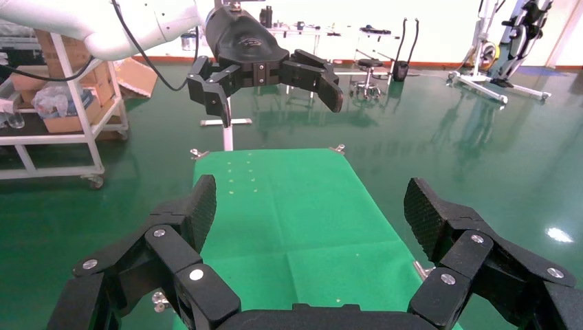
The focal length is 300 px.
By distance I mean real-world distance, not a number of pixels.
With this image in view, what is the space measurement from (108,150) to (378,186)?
2.18 meters

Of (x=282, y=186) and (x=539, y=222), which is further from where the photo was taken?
(x=539, y=222)

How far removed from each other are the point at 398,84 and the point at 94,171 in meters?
3.84

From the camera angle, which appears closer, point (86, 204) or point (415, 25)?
point (86, 204)

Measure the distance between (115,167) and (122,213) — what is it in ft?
1.90

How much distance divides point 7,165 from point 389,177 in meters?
2.75

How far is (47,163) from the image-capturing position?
6.811ft

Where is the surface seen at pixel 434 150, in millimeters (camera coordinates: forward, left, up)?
(2721, -1287, 165)

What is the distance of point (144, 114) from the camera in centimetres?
308.2

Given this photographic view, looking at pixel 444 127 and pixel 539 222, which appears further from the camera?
pixel 444 127

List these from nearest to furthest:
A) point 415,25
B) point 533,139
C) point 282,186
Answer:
1. point 282,186
2. point 533,139
3. point 415,25

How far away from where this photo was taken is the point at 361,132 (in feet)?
9.93

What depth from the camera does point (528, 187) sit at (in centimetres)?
225.2

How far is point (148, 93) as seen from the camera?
356.9 cm

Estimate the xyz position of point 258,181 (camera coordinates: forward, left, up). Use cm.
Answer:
(107.7, 12.7, -4.9)

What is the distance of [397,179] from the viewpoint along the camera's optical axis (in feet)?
7.67

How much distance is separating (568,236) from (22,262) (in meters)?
3.07

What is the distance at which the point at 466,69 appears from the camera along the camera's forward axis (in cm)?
469.4

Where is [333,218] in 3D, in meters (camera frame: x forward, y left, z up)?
(0.924, -0.124, -0.156)

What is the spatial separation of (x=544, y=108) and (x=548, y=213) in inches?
86.74

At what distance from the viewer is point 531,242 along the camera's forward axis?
5.916 feet

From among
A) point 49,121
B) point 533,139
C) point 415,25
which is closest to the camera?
point 49,121

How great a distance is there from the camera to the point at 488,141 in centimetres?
285.2
